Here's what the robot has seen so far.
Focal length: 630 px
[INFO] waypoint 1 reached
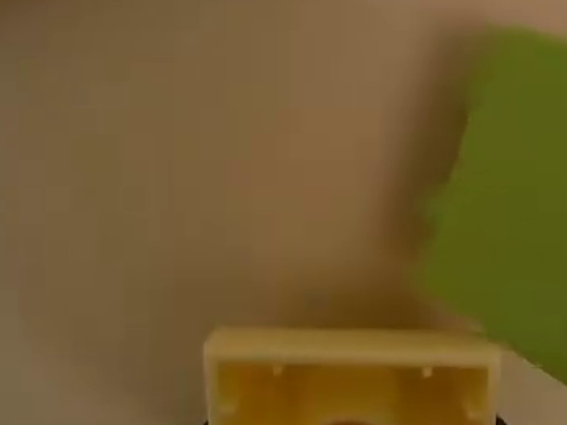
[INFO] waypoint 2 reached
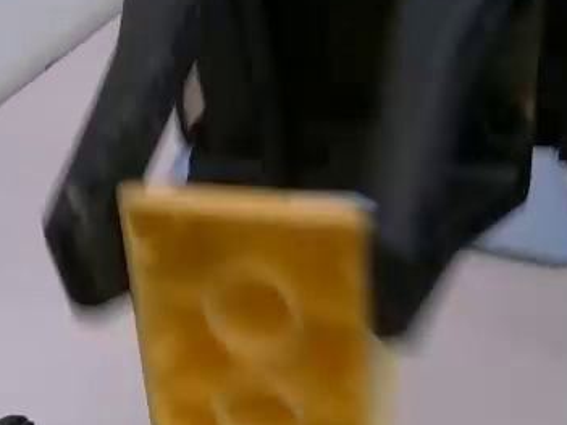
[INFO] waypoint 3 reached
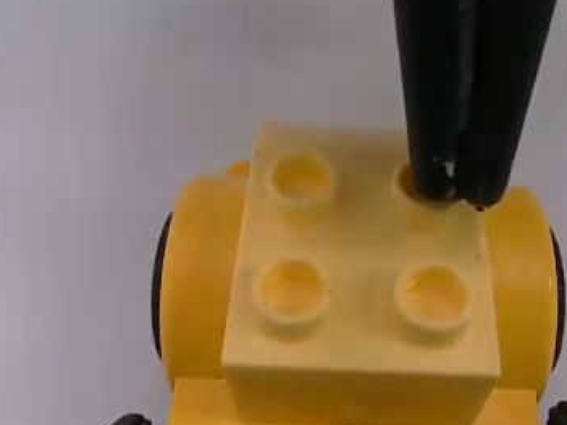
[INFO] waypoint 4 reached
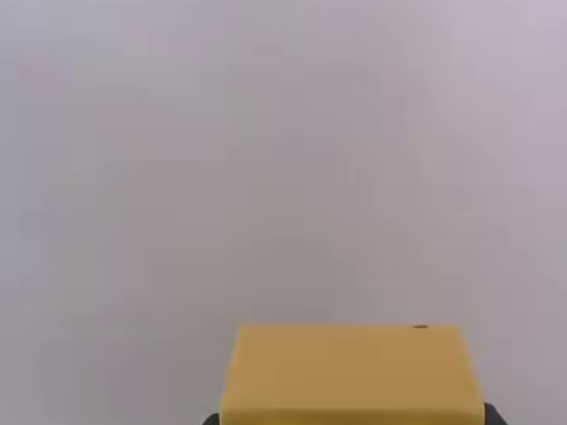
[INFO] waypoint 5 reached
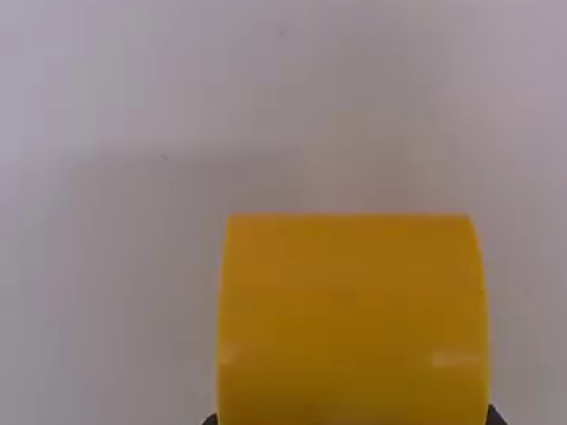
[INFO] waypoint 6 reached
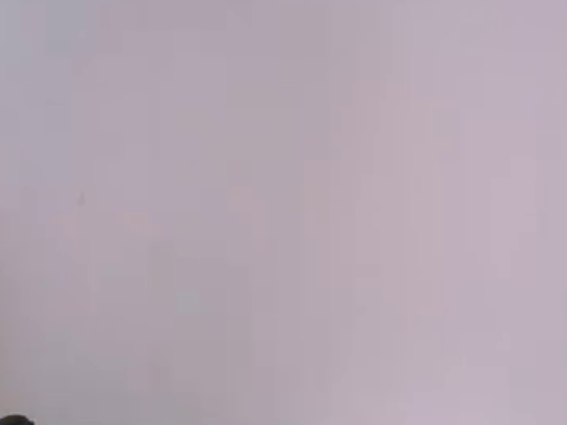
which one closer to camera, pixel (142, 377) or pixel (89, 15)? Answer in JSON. {"value": "pixel (142, 377)"}
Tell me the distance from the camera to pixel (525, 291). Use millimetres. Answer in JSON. {"value_mm": 282}
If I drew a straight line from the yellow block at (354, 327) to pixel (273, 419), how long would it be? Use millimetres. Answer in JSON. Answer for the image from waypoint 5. {"value_mm": 15}
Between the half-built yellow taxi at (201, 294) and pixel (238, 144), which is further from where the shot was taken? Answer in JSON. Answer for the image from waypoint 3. {"value": "pixel (238, 144)"}
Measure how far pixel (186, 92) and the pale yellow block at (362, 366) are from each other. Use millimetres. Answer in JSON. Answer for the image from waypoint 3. {"value_mm": 101}
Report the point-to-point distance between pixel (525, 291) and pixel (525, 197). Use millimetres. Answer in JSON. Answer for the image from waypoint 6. {"value_mm": 48}
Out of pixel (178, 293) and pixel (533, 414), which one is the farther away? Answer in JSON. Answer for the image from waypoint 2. {"value": "pixel (533, 414)"}
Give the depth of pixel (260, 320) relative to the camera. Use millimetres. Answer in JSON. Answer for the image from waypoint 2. {"value_mm": 74}
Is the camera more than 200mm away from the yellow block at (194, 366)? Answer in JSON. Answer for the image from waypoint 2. {"value": false}
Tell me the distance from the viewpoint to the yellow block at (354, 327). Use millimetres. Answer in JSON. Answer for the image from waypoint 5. {"value_mm": 76}
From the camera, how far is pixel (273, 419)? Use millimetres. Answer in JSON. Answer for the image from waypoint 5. {"value_mm": 77}
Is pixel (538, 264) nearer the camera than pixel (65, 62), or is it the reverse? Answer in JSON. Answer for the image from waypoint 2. {"value": "pixel (538, 264)"}
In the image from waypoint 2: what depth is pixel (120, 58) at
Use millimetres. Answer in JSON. {"value_mm": 92}
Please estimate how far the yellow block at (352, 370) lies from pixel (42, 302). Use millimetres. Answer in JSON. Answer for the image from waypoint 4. {"value_mm": 137}
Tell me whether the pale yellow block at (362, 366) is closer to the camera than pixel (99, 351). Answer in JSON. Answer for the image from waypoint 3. {"value": true}
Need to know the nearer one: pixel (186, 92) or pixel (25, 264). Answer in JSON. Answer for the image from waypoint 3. {"value": "pixel (25, 264)"}
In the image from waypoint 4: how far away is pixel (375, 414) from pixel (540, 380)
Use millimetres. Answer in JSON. {"value_mm": 120}
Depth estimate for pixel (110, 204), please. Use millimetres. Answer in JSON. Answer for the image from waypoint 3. {"value_mm": 135}
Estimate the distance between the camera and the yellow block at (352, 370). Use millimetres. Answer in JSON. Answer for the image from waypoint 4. {"value_mm": 84}
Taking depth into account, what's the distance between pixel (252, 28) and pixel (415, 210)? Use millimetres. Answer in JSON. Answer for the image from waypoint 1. {"value_mm": 33}
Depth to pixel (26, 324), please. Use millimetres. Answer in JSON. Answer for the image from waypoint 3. {"value_mm": 120}
